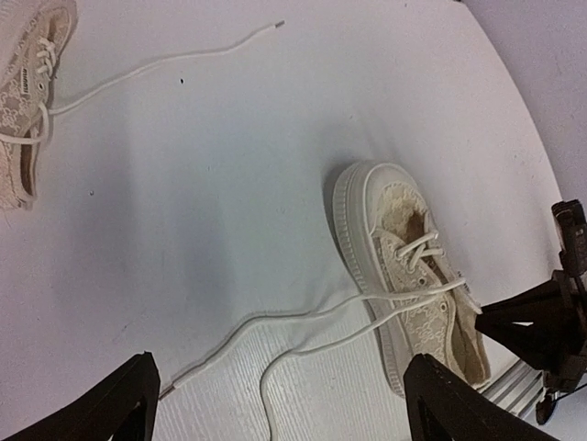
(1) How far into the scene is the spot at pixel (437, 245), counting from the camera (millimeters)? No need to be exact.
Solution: approximately 263 mm
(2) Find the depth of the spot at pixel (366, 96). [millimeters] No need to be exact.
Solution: approximately 353 mm
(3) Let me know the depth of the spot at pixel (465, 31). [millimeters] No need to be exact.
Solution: approximately 503 mm
